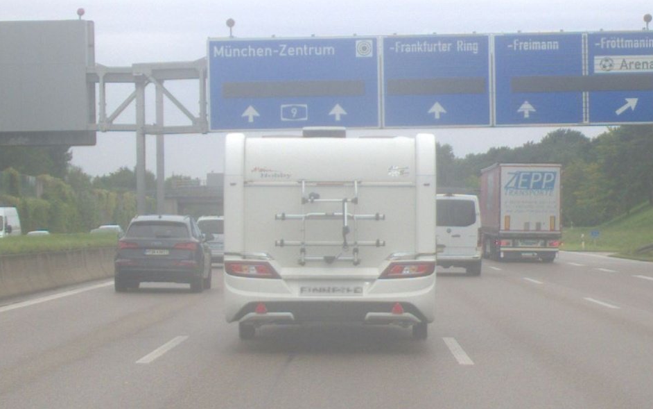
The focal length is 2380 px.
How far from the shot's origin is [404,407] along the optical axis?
19.4 m

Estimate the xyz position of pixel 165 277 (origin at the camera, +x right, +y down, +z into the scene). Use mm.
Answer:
(-3299, 1485, 48621)

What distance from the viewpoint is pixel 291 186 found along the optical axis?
85.4 ft

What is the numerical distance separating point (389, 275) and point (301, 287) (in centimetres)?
98

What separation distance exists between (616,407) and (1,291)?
23.9 m

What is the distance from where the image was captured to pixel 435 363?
25762 millimetres

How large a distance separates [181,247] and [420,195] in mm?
22702

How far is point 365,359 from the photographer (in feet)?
85.2

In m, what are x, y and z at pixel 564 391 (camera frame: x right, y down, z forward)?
(2.16, 1.68, 21.49)

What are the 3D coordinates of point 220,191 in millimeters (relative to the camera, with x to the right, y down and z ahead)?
(-1151, -141, 25945)

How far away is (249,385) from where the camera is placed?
22015mm

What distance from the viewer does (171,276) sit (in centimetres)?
4866

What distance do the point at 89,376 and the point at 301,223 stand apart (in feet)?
12.8

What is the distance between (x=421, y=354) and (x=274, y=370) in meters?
2.68

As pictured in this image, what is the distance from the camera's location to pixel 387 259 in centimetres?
2601

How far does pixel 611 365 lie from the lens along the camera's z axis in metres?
25.6

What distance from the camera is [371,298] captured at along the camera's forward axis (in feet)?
84.9
